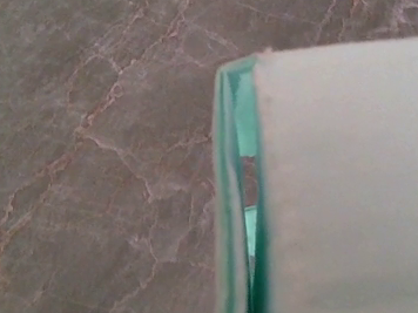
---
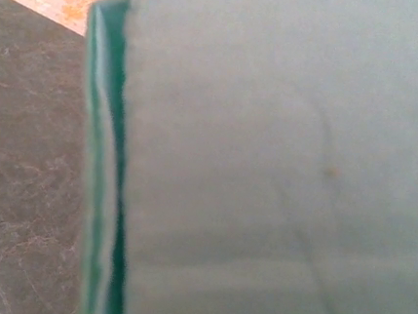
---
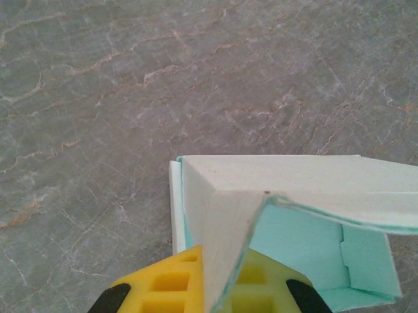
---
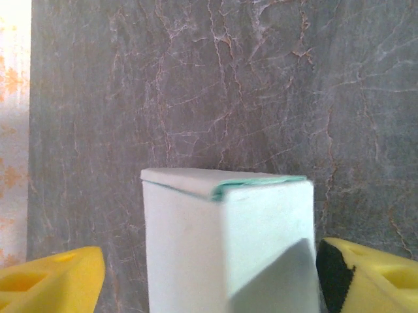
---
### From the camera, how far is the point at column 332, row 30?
129 millimetres

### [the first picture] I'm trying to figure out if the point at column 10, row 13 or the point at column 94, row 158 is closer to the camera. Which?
The point at column 94, row 158

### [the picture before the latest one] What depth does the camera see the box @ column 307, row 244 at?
228 millimetres

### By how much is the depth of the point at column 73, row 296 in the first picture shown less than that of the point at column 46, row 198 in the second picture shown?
147 millimetres

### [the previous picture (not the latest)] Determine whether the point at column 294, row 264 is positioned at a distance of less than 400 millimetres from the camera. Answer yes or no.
Yes

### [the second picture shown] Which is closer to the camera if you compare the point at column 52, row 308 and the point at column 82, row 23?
The point at column 52, row 308

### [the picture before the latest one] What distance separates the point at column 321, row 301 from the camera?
55 millimetres

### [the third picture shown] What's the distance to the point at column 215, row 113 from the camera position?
246 millimetres

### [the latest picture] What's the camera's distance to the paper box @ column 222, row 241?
84 millimetres

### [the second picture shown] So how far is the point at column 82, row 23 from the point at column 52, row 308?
376 millimetres

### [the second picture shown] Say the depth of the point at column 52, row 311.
254 millimetres

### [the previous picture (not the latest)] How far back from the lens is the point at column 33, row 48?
240 millimetres

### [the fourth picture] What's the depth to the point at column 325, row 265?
87 millimetres

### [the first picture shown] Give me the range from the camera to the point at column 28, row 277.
162 millimetres

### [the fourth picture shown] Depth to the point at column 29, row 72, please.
377 millimetres

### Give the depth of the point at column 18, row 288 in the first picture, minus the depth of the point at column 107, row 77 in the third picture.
-81 millimetres

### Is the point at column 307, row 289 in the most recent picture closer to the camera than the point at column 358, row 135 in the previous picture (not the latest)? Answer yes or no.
Yes

